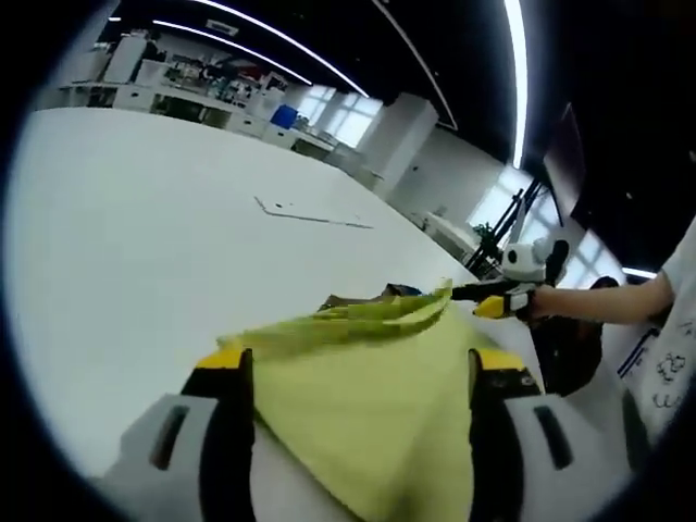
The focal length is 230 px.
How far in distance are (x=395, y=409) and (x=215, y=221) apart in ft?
0.859

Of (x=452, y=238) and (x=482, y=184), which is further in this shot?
(x=482, y=184)

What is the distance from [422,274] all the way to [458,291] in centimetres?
9.5

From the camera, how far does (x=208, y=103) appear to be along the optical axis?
140.8cm

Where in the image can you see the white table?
(141, 239)

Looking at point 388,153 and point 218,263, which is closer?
point 218,263

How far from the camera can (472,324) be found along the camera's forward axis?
0.386 metres

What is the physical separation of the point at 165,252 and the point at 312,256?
0.585ft

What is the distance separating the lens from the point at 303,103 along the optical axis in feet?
19.021

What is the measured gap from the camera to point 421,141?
451.5cm

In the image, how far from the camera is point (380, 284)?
324 mm

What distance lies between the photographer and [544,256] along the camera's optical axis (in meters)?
0.299

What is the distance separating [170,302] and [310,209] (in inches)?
12.86

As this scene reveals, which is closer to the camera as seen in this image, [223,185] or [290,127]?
[223,185]

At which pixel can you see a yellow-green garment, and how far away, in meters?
(370,402), 0.145 meters

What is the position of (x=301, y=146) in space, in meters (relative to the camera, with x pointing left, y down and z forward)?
(0.817, -1.588, 2.981)

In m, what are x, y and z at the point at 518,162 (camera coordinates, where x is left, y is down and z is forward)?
(-3.215, -1.879, 3.500)

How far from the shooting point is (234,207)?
0.894 ft

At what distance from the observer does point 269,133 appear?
1.961 meters
